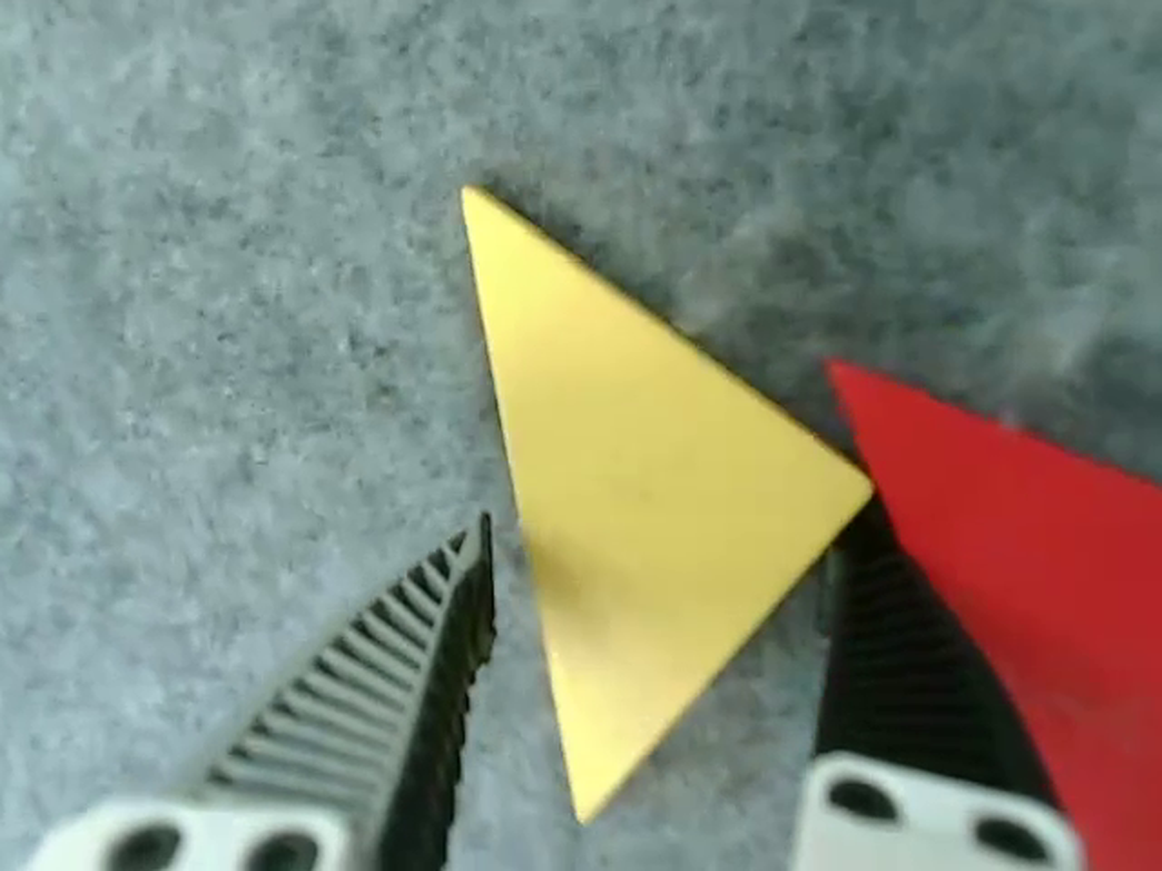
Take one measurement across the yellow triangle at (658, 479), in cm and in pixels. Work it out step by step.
Physical size ≈ 4.5 cm
Edges: (517, 507), (831, 446)
Size in the image = √((831 − 517)² + (507 − 446)²) = 320 px
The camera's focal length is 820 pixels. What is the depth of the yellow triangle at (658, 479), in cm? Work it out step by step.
Distance from the camera = focal length × physical size / size in the image = 820 × 4.5 / 320 = 11.5 cm
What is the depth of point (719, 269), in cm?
11.0
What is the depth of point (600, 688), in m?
0.12
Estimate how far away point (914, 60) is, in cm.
10.1
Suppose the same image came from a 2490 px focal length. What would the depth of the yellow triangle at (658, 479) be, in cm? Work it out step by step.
Distance from the camera = focal length × physical size / size in the image = 2490 × 4.5 / 320 = 35.0 cm
